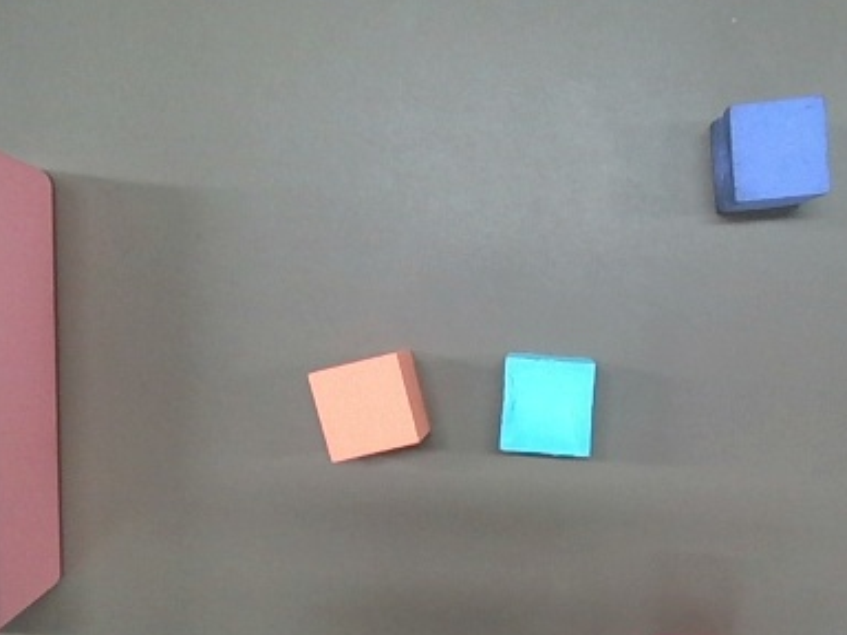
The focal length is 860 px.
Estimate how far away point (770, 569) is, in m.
0.628
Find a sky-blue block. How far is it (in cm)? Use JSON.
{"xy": [548, 397], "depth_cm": 54.5}
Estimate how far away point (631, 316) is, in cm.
60.1
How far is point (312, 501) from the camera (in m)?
0.626
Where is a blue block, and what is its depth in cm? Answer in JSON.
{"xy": [768, 144], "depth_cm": 52.5}
